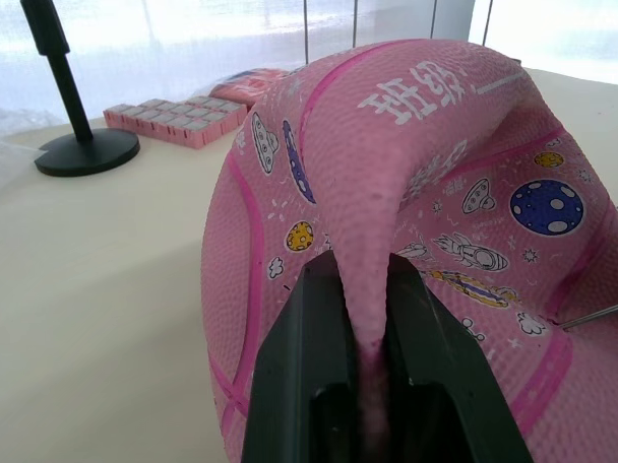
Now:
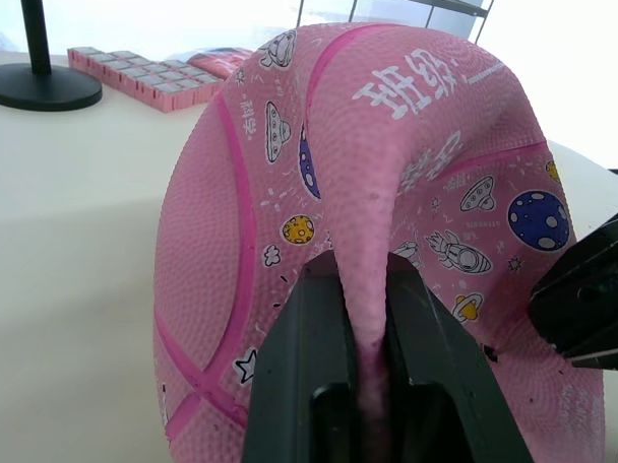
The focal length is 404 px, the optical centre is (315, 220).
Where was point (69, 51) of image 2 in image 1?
[105, 112]
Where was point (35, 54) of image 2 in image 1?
[76, 125]
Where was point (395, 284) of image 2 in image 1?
on the gripper
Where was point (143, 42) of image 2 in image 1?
[167, 85]
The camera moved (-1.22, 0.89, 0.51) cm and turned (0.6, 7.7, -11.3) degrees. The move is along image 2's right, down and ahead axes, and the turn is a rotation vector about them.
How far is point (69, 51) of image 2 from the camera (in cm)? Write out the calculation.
Same point in image 1: (105, 112)
Lens distortion: small
With the camera's turn undone = (105, 112) rotated by (-0.6, -7.7, 11.3) degrees = (60, 60)
Shift in x = 60 - 69 = -9 px, too small to triangulate
Depth by eye: about 42.7 cm
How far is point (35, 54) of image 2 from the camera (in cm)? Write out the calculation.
Same point in image 1: (76, 125)
Lens distortion: too large to triangulate
Depth by eye: about 35.3 cm
